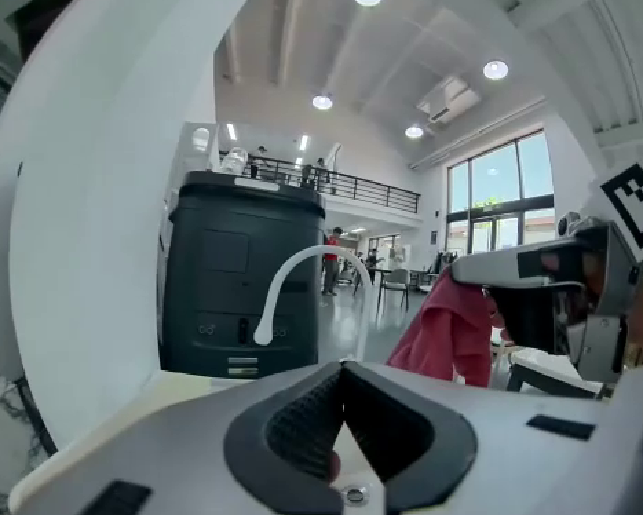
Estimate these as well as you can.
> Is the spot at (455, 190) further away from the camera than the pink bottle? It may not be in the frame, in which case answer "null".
null
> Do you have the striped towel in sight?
no
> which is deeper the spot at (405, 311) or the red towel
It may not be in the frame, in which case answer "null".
The spot at (405, 311), by depth.
